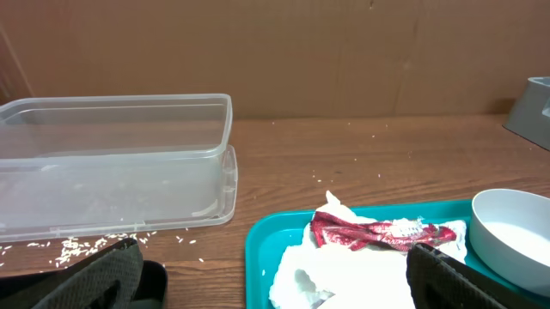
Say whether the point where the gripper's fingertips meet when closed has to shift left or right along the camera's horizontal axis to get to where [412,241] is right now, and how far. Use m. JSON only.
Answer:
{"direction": "right", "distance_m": 0.136}

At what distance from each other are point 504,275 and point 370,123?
390 mm

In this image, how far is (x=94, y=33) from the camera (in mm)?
504

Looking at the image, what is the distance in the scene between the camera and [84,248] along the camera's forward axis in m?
0.30

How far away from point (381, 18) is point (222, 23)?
304mm

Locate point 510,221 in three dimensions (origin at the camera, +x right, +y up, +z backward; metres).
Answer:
(0.277, -0.079, -0.328)

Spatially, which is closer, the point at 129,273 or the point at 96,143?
the point at 129,273

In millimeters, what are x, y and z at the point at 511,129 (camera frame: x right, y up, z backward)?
(496, 56, -582)

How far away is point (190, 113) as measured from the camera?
17.41 inches

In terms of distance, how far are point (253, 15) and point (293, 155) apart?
0.887ft

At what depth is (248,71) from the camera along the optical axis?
566mm

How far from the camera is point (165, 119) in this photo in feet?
1.47

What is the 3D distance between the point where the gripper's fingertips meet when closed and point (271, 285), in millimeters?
190

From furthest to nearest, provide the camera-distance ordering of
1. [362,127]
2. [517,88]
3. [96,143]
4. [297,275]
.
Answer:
1. [517,88]
2. [362,127]
3. [96,143]
4. [297,275]

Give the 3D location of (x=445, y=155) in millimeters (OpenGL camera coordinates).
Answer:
(299, 0, -490)

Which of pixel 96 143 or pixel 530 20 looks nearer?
pixel 96 143

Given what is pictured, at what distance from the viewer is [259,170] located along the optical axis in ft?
1.46

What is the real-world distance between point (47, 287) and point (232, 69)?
54.1cm

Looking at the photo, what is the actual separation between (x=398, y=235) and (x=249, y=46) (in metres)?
0.43

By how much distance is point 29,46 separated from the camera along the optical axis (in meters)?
0.51

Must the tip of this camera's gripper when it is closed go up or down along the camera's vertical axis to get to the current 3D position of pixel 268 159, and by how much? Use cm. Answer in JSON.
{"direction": "up", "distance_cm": 2.7}

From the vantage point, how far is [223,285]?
0.27m

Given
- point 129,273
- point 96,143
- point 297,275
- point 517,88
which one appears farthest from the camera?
point 517,88

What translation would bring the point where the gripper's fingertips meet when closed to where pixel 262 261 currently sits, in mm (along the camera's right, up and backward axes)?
(-13, -76, -193)

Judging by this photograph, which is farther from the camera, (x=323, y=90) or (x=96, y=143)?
(x=323, y=90)

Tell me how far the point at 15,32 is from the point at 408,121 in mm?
781

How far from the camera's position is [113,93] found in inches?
22.33
